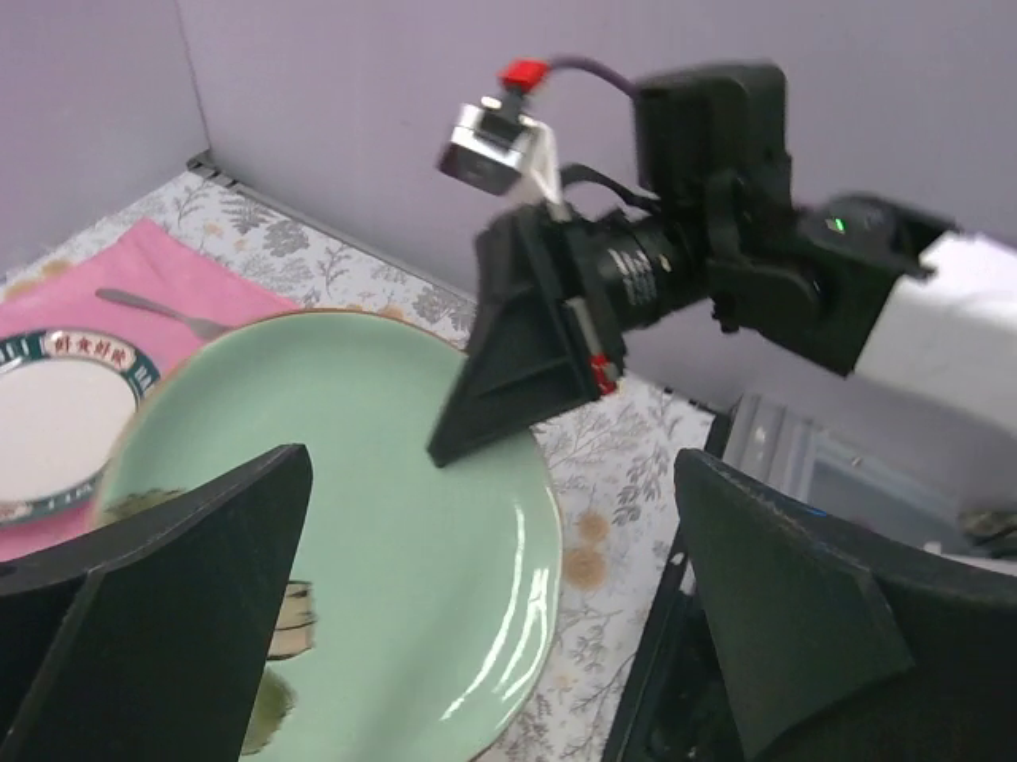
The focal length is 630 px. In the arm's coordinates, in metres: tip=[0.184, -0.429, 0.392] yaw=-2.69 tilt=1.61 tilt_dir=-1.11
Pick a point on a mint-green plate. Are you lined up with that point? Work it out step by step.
Mint-green plate: at (429, 564)
Where the gripper would land if lowered vertically: (430, 662)
Gap right in the image ≈ -0.004 m
Gap up in the image ≈ 0.040 m
Image right, in the arm's axes = (cos(yaw), sin(yaw)) = (cos(-2.69), sin(-2.69)) = (-0.900, -0.436)
Image up, in the arm's axes = (-sin(yaw), cos(yaw)) = (0.436, -0.900)
Move = gap right × image right + gap up × image up = -0.004 × (-0.900, -0.436) + 0.040 × (0.436, -0.900) = (0.021, -0.034) m
Target = tip + move = (0.184, -0.429) + (0.021, -0.034) = (0.205, -0.463) m
Distance to move = √(0.021² + (-0.034)²) = 0.040 m
Lined up (within 0.02 m)? 0.040 ≥ 0.02, so no
